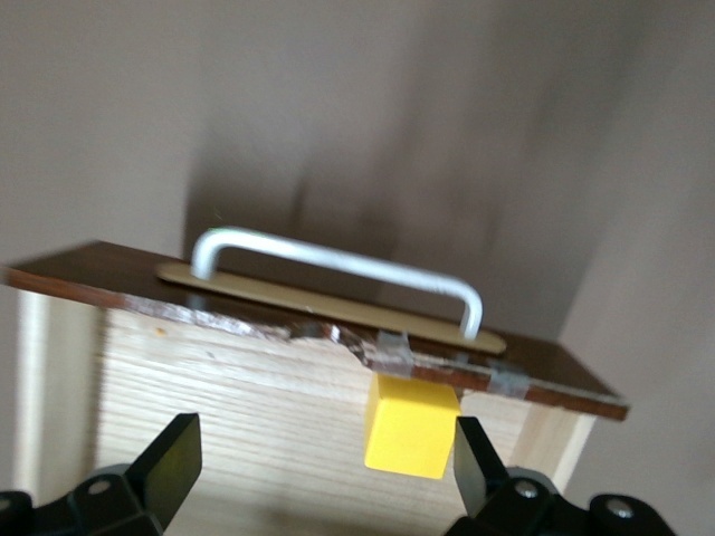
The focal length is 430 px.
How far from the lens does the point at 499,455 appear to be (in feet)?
1.06

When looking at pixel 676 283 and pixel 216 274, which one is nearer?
pixel 216 274

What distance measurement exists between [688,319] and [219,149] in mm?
455

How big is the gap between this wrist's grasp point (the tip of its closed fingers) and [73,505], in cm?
8.5

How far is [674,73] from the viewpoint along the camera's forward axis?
1.093ft

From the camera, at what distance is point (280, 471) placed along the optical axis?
0.33 meters

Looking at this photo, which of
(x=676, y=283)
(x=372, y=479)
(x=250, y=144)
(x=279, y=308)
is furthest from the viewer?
(x=676, y=283)

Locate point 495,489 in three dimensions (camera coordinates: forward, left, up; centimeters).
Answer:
(11.1, -3.5, -5.7)

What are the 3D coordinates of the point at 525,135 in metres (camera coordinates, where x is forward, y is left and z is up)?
(0.352, -0.135, 0.110)

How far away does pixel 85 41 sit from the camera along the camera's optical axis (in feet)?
1.11

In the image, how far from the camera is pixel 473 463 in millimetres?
122

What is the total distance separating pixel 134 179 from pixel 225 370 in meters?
0.20

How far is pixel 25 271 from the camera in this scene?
205 millimetres

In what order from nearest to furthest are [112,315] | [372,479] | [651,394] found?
[112,315] < [372,479] < [651,394]

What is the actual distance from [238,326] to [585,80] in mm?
320

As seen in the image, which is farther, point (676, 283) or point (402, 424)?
point (676, 283)

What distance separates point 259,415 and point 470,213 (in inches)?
9.32

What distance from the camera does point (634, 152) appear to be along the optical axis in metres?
0.35

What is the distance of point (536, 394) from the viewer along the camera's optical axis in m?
0.23

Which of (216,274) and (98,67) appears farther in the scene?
(98,67)

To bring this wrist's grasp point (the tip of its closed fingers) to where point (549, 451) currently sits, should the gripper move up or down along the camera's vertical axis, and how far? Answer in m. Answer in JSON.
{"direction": "down", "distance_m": 0.058}

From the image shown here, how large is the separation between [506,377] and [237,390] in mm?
181

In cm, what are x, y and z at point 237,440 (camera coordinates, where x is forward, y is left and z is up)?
(31.4, 9.0, -12.5)

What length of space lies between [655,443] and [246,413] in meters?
0.42

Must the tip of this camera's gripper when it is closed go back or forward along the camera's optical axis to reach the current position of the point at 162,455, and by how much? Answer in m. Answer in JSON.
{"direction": "back", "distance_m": 0.043}

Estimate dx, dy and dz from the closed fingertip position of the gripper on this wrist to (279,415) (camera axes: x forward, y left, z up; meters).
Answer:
(0.146, 0.047, -0.045)

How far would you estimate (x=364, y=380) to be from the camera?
0.997ft
